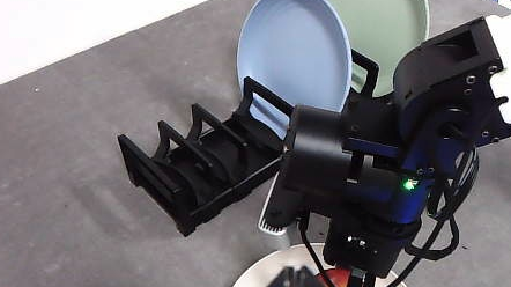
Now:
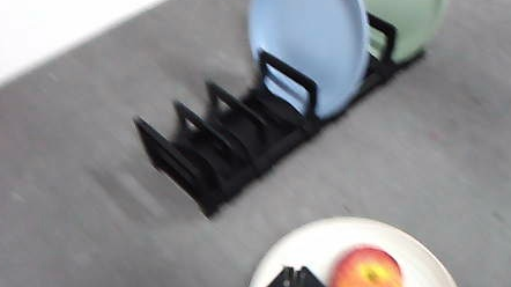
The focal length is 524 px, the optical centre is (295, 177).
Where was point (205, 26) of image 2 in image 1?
[192, 50]
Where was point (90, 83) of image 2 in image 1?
[75, 98]
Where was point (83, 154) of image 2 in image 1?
[62, 166]
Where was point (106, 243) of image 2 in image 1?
[79, 255]
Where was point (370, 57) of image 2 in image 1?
[351, 90]
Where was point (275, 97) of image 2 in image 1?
[258, 123]
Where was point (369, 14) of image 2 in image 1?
[353, 51]
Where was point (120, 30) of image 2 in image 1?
[109, 49]
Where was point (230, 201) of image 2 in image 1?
[207, 221]
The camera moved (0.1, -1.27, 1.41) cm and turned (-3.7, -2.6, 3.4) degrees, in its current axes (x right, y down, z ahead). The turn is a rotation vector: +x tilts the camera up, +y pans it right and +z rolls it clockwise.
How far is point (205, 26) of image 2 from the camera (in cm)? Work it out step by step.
In image 1: (192, 50)
Lens distortion: small
With the camera's turn undone = (192, 50) rotated by (3.7, 2.6, -3.4) degrees = (207, 21)
Shift in y = 21 − 26 = -5 px, too small to triangulate
Depth by eye ≈ 84.7 cm
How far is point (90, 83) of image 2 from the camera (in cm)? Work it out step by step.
In image 1: (75, 98)
Lens distortion: small
With the camera's turn undone = (75, 98) rotated by (3.7, 2.6, -3.4) degrees = (95, 77)
Shift in y = 77 − 83 = -6 px, too small to triangulate
Depth by eye ≈ 77.2 cm
